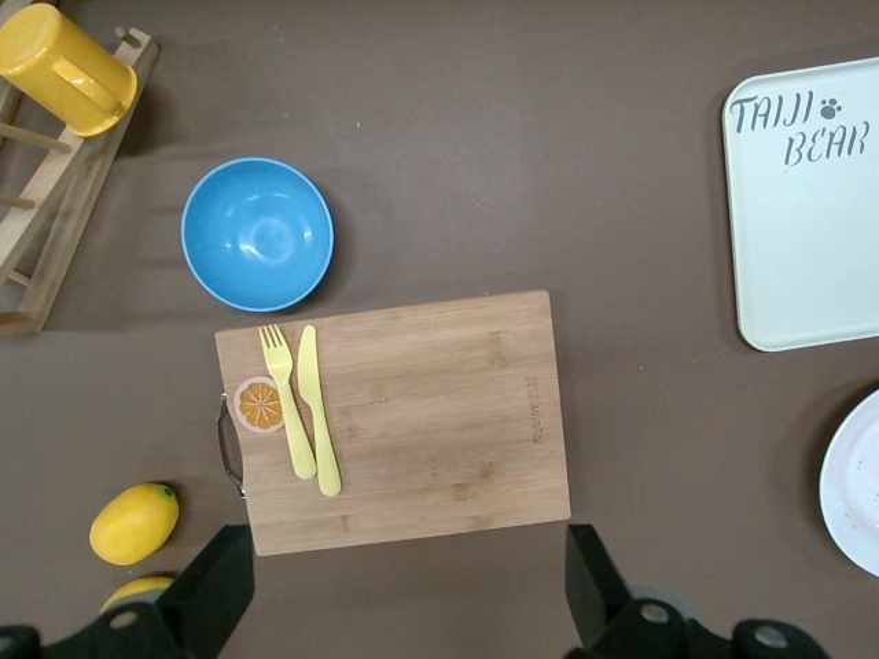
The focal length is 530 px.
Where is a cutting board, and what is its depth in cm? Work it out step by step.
Position in the image: (444, 411)
Endpoints: (240, 443), (559, 404)
Size in the image = √((559 - 240)² + (443 - 404)²) = 321 px
Actual size ≈ 32.2 cm
Distance = focal length · actual size / size in the image = 530 · 32.2 / 321 = 53.2 cm
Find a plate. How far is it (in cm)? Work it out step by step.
Position in the image: (801, 129)
Endpoints: (800, 70), (800, 346)
Size in the image = 346 - 70 = 276 px
Actual size ≈ 26.6 cm
Distance = focal length · actual size / size in the image = 530 · 26.6 / 276 = 51.1 cm
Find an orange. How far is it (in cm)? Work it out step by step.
Position in the image: (257, 401)
Endpoints: (258, 376), (258, 433)
Size in the image = 433 - 376 = 57 px
Actual size ≈ 5.7 cm
Distance = focal length · actual size / size in the image = 530 · 5.7 / 57 = 53.0 cm
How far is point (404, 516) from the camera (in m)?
0.544
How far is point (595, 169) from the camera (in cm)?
51.5
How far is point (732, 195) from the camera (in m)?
0.511
